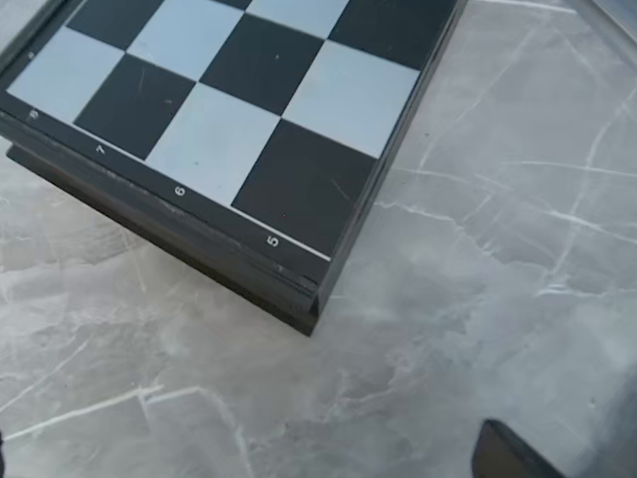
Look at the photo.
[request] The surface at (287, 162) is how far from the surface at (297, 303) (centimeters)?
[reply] About 4.3 cm.
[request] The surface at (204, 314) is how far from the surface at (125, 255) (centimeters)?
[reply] About 4.2 cm.
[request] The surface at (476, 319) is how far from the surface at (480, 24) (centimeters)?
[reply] About 12.7 cm.
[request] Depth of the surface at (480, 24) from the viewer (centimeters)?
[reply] About 22.6 cm.
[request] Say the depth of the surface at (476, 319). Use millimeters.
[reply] About 181 mm.
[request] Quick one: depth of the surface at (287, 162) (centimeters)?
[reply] About 16.0 cm.
